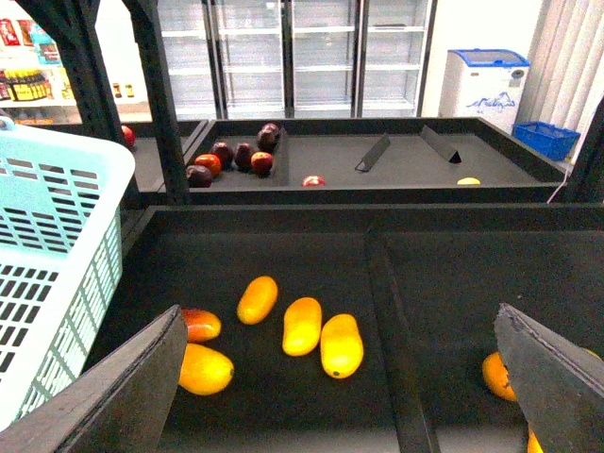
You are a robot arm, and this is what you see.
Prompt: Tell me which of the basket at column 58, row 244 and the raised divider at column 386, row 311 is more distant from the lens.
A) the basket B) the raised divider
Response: B

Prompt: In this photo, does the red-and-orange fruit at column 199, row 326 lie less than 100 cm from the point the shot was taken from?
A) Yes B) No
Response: A

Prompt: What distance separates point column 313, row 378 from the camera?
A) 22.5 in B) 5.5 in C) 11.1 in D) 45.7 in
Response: A

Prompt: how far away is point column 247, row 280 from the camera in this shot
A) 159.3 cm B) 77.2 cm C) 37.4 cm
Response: B

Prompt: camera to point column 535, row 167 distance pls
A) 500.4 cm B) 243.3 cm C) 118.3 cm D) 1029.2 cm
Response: C

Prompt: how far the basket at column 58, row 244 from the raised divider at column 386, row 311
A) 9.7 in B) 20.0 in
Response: B

